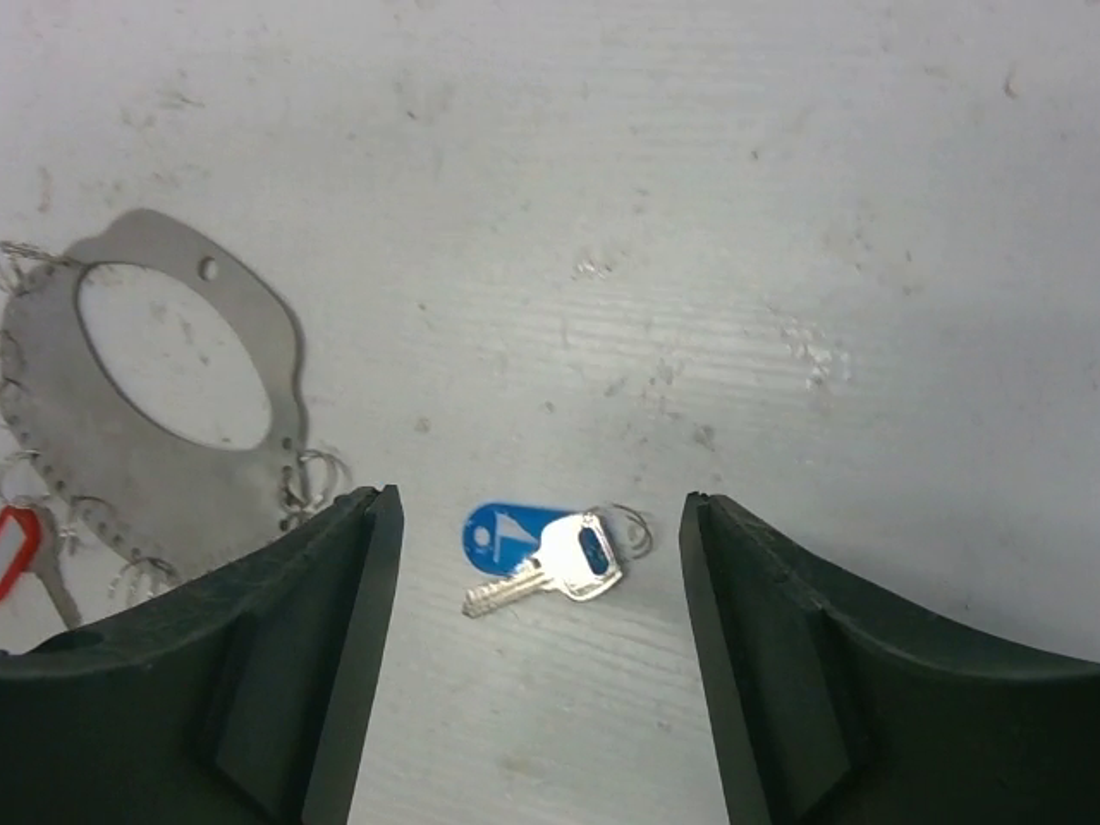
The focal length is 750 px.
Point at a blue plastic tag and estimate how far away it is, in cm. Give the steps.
Position in the image: (506, 525)
Opposite edges: (488, 503), (534, 549)
Size in pixels = √((534 − 488)² + (549 − 503)²) = 65 px
Actual size ≈ 2.0 cm
Depth = focal length × actual size ÷ size in pixels = 750 × 2.0 ÷ 65 = 23.1 cm
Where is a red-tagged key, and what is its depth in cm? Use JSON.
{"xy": [14, 537], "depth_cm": 30.0}
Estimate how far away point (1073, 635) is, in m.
0.182
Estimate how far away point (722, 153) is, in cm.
21.7
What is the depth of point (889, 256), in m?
0.201
